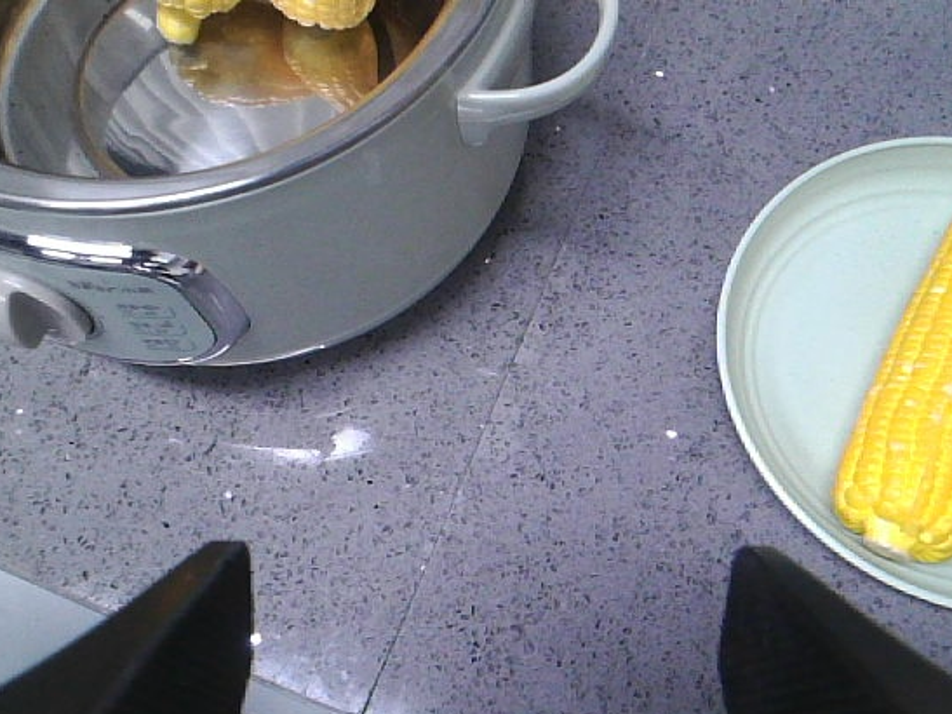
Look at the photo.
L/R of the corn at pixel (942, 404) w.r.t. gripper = right
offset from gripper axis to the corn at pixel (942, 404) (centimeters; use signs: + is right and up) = [15.7, -4.4]
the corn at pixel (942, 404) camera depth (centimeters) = 31.0
